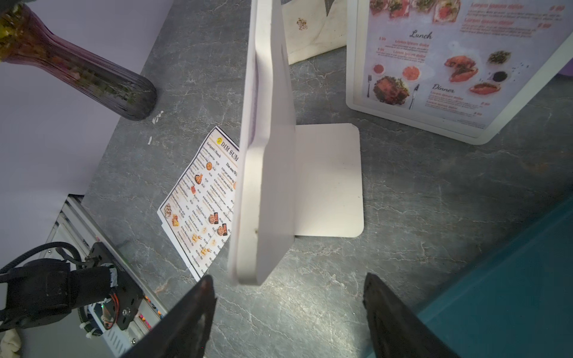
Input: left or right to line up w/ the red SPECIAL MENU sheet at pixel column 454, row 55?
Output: right
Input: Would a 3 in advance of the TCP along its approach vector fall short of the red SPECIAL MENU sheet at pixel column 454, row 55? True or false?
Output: true
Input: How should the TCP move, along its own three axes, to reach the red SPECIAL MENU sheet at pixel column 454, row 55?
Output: right: 5.7 in, up: 3.8 in, forward: 5.5 in
